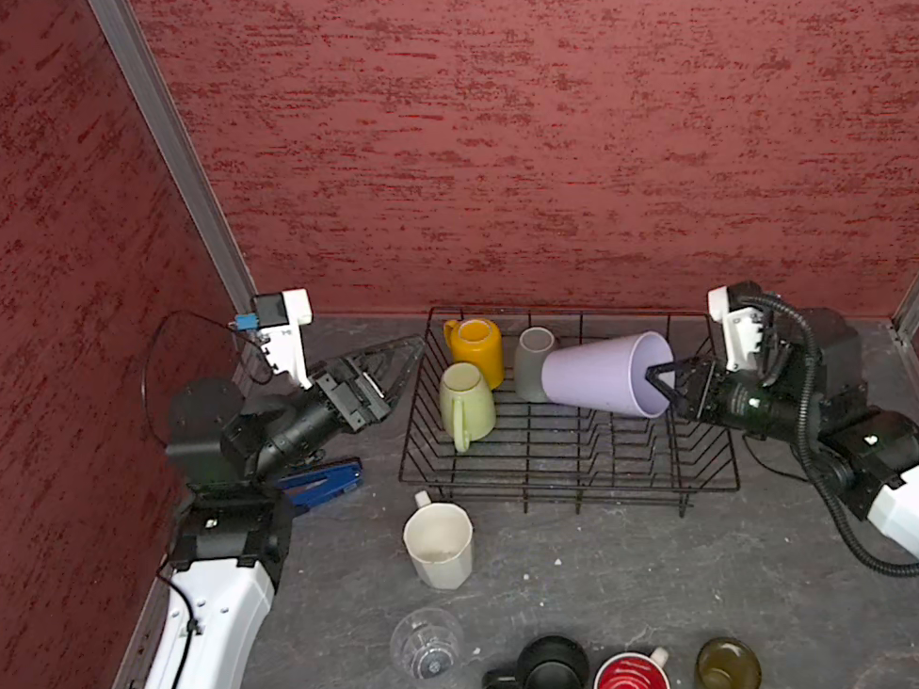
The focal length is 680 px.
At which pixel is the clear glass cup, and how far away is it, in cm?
(427, 641), 86.2 cm
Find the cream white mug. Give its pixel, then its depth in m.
(438, 536), 0.902 m
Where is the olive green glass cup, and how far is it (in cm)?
(729, 675), 84.1 cm
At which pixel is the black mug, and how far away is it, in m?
(550, 675), 0.834 m
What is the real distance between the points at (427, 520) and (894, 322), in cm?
94.8
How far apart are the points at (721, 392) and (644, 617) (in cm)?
38.2
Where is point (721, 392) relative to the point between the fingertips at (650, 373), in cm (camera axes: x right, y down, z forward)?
5.7, 2.1, -8.8
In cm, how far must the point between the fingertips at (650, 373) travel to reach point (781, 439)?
17.0
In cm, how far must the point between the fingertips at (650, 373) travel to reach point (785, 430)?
17.5
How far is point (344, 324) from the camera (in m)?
1.234
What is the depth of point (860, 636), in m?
0.885
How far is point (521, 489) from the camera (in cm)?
101.8
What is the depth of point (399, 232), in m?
1.123
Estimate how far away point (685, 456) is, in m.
1.027
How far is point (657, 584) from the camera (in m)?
0.922
